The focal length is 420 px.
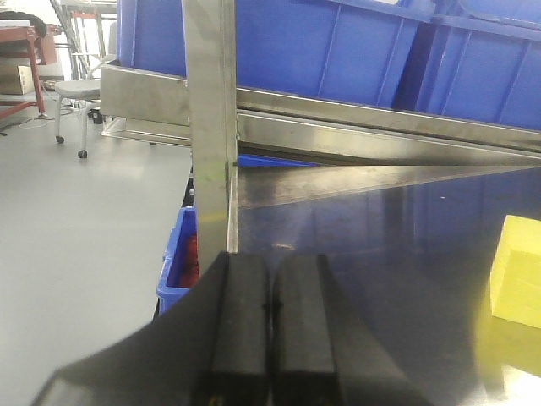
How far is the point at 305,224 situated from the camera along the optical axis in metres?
0.427

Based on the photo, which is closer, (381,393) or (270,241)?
(381,393)

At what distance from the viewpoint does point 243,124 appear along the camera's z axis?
57.9cm

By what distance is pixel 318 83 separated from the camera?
2.157 feet

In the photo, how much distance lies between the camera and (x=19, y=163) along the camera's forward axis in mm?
2602

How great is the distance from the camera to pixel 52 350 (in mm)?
1292

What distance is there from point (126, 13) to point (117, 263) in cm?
128.5

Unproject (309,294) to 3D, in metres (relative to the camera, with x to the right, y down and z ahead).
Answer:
(0.011, 0.025, 0.094)

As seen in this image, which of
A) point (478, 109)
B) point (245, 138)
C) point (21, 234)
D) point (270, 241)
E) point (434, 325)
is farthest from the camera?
point (21, 234)

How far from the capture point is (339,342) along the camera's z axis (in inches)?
3.08

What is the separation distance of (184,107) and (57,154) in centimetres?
245.6

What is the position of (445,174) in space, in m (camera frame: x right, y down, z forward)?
(0.258, -0.014, 0.589)

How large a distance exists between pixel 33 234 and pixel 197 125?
1.613m

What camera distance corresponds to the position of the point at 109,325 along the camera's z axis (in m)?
1.400

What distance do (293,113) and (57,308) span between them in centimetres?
124.5

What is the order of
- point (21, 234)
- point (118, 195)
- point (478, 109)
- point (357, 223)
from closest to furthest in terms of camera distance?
point (357, 223)
point (478, 109)
point (21, 234)
point (118, 195)

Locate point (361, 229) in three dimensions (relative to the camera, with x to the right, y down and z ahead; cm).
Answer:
(10.2, 4.6, 42.5)

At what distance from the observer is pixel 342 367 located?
71 millimetres

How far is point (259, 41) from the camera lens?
622 mm

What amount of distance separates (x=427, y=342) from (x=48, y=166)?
271.5 centimetres

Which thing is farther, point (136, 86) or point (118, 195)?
point (118, 195)

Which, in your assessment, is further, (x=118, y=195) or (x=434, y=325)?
(x=118, y=195)

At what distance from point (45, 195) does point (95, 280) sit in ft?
2.740
